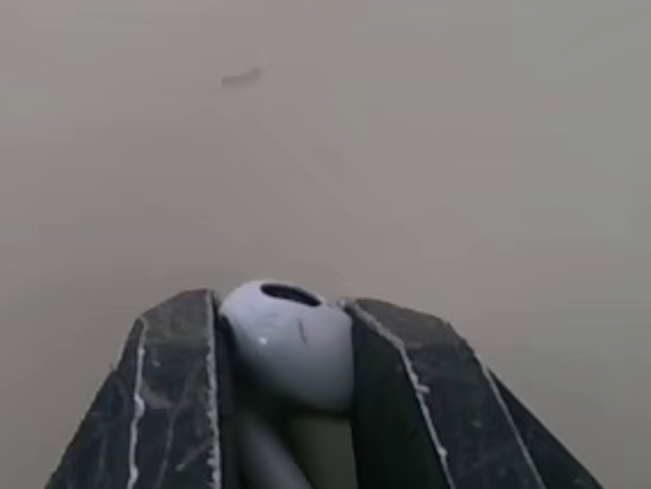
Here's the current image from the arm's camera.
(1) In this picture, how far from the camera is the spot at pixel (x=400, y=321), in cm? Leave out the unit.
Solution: 8.8
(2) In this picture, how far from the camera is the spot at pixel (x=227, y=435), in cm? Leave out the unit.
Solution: 6.8
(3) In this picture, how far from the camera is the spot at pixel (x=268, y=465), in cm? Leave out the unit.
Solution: 8.8
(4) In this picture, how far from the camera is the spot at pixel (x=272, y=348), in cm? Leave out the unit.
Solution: 9.0
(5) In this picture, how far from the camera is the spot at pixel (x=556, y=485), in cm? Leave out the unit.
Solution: 6.8
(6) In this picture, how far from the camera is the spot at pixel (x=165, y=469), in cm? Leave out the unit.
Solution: 6.3
